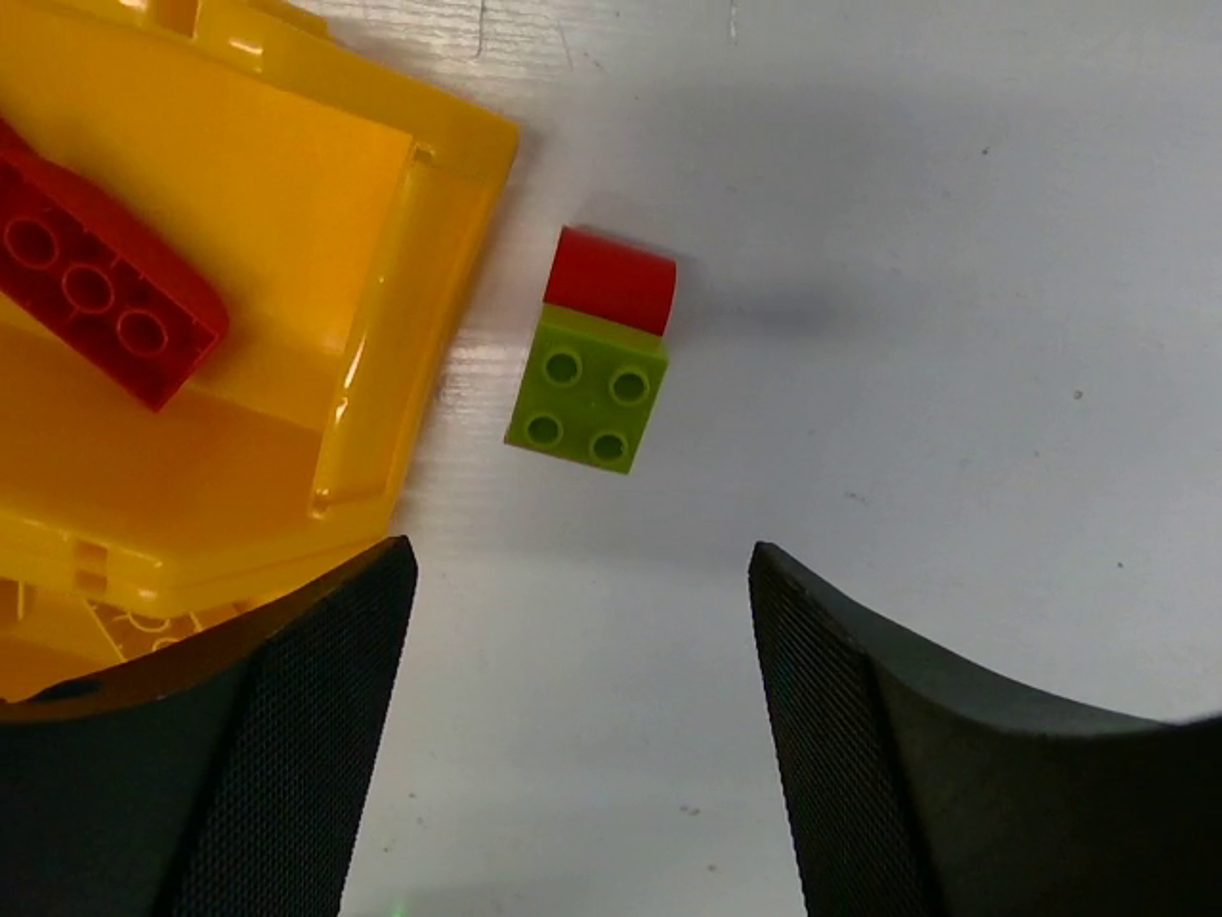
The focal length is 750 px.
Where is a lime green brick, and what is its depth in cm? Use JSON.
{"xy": [592, 381], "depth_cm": 17.4}
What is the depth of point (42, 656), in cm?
25.5
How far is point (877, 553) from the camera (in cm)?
26.4
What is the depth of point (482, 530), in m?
0.257
